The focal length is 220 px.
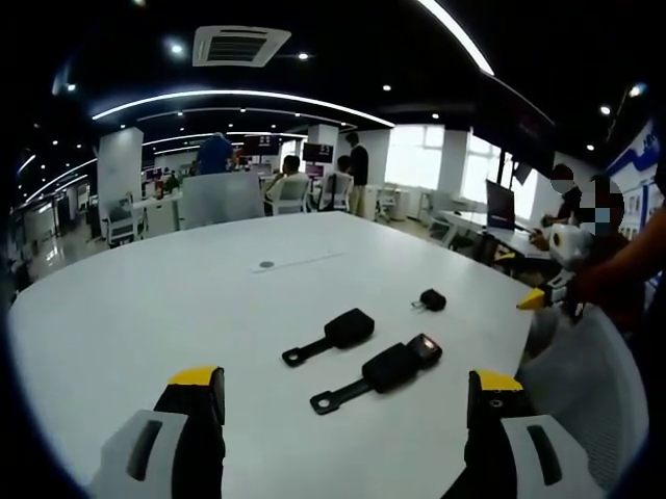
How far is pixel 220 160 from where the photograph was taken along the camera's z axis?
6.872 feet

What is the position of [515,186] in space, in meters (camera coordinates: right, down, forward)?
(3.054, -1.425, 2.823)

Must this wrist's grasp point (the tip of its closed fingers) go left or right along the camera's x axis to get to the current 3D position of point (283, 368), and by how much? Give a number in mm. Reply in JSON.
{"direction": "left", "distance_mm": 87}

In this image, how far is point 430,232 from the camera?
240.1 centimetres

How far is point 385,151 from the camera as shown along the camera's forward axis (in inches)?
197.06

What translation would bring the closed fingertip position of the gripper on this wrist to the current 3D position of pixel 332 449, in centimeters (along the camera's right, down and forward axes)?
(-1.5, 13.8, 6.0)

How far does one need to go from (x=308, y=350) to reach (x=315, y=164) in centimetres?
386.7

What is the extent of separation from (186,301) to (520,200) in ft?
14.487

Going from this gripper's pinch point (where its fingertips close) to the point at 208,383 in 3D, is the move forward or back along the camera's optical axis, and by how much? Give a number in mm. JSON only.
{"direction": "back", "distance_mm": 39}

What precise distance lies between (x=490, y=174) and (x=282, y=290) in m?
4.435

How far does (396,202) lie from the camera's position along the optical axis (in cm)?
458.7

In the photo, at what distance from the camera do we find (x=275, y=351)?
0.998ft

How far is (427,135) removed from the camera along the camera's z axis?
405.2 centimetres

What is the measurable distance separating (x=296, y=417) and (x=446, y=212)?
2324mm

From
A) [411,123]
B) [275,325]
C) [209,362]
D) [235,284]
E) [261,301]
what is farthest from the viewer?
[411,123]

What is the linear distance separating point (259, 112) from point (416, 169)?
13.506 ft

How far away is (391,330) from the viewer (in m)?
0.375

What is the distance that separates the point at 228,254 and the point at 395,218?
4462 mm

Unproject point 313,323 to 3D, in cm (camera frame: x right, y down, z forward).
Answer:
(-5.2, 10.0, 37.6)

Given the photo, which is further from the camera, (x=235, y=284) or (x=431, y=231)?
(x=431, y=231)

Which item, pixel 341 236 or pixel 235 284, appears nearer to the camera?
pixel 235 284

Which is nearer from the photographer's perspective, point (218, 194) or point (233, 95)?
point (218, 194)

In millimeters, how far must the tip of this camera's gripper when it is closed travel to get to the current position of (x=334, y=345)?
223

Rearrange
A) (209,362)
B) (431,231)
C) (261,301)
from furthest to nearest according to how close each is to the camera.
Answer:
(431,231) > (261,301) > (209,362)

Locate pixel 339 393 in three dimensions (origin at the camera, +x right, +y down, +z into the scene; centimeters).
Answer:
(-0.4, 16.0, 24.6)

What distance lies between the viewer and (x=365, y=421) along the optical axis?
0.213 m

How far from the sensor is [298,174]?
2431 mm
